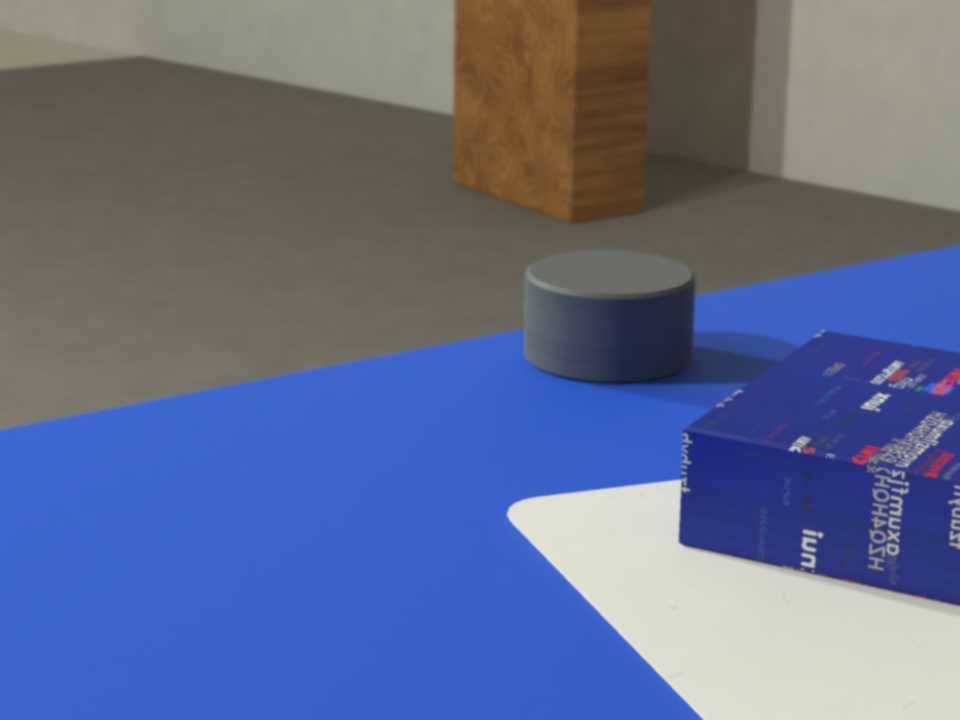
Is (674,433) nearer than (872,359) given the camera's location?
No

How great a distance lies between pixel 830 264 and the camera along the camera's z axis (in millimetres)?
3441

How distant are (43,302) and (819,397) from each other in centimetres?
280.3

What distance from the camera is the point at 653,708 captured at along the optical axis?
0.392m

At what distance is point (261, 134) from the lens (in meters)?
4.331

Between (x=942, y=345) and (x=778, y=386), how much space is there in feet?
0.460

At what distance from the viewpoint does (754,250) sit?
11.542 feet

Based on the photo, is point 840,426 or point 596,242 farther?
point 596,242

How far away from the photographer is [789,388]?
48.0cm

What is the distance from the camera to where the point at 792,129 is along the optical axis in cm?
398.7

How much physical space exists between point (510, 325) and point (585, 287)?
253.4 cm

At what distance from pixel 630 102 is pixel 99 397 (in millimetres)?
1261

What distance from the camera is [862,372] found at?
49.1cm

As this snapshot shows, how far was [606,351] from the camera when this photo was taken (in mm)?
565

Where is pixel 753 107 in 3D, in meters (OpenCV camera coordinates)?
(0.512, -0.473, 4.034)

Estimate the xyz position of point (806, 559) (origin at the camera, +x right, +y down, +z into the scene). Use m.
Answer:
(0.068, 0.042, 0.449)

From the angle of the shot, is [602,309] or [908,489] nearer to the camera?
[908,489]

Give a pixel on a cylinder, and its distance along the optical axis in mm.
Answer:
[609,316], 562 mm
